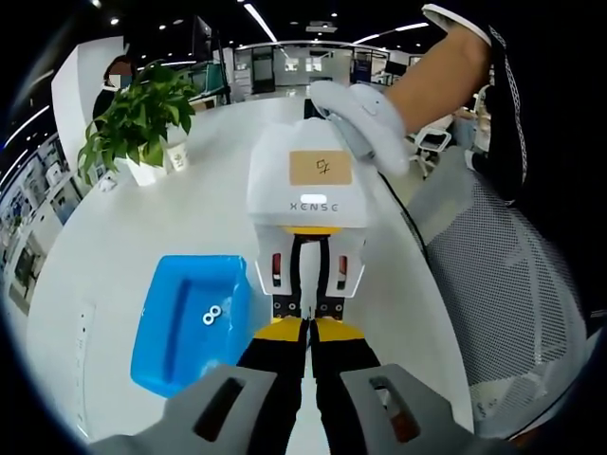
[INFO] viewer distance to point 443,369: 6 inches.
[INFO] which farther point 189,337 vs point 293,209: Point 189,337.
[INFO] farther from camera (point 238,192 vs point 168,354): Point 238,192.
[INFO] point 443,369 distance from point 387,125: 10 inches.
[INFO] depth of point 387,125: 3 inches.
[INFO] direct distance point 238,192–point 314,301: 11 inches.
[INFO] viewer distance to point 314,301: 9 inches.
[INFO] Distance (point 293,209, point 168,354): 9 inches.
